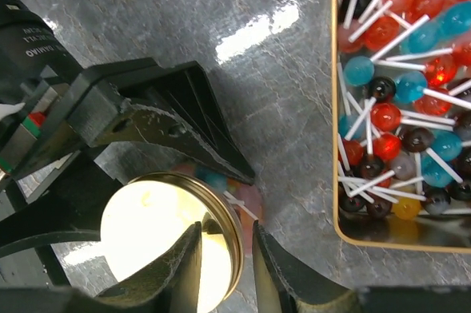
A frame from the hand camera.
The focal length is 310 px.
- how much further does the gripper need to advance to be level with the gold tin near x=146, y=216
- ~0.6 in
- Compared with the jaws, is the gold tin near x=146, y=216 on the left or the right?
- left
